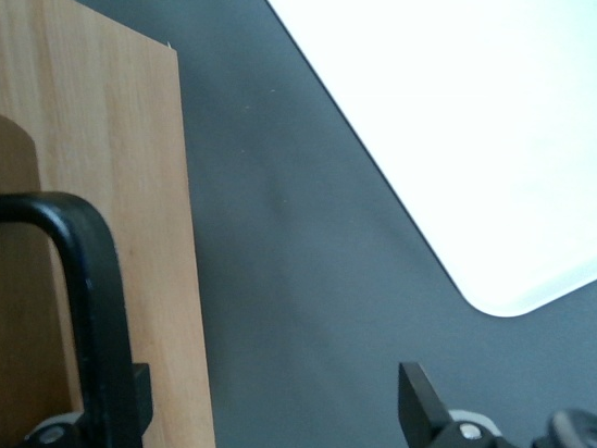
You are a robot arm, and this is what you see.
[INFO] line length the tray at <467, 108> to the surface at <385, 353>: 8 inches
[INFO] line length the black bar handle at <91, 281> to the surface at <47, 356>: 2 inches
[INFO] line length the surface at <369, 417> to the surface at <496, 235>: 8 inches
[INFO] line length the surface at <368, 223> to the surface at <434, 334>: 4 inches
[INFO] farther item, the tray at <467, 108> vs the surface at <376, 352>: the surface at <376, 352>
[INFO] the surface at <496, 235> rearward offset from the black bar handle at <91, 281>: 9 inches
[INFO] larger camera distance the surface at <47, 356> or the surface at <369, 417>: the surface at <369, 417>
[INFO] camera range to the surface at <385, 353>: 14 inches
